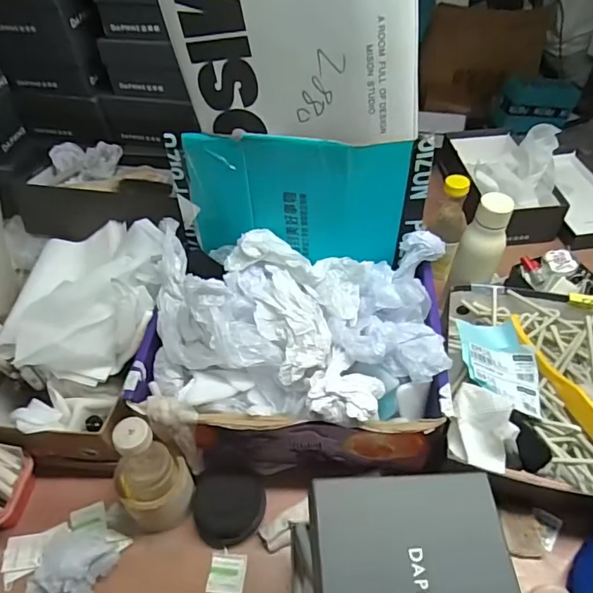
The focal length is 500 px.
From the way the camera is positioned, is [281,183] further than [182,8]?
Yes

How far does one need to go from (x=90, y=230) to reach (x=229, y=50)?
447mm

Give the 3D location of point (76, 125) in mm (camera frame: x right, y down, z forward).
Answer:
(-414, -323, 942)

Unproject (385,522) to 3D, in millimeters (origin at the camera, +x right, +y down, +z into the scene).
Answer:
(84, 212, 471)

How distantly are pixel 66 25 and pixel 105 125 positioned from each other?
0.171m

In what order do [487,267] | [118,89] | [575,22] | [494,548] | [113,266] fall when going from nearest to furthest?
1. [494,548]
2. [113,266]
3. [487,267]
4. [118,89]
5. [575,22]

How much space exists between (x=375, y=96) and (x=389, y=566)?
0.500 meters

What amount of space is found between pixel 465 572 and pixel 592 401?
0.328 metres

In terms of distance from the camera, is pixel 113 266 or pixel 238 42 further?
pixel 113 266

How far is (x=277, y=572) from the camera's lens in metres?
0.611

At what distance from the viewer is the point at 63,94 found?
2.995 ft

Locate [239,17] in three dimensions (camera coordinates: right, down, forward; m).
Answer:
(-0.063, -0.309, 0.554)

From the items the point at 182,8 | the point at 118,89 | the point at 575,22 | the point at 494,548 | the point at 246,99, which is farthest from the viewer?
the point at 575,22

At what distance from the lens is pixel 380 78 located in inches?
22.68

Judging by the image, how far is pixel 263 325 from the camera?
0.645m

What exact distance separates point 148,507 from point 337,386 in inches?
10.75

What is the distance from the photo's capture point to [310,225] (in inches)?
29.05

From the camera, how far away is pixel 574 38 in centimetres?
236.1

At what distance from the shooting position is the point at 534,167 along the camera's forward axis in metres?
0.987

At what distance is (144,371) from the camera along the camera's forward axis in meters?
0.655

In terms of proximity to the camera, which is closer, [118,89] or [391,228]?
[391,228]

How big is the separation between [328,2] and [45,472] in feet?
2.329

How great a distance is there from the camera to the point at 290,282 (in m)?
0.677
